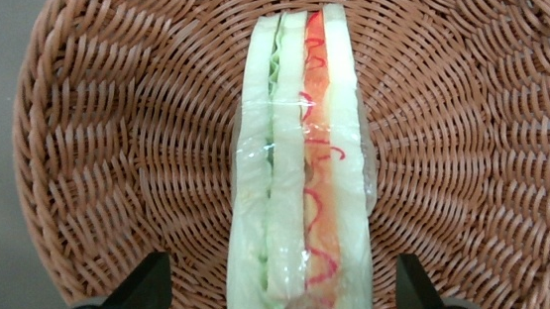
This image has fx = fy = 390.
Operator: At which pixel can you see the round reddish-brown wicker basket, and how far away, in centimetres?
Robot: <104, 112>, 21.0cm
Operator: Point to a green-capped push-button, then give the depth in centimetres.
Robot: no green-capped push-button visible
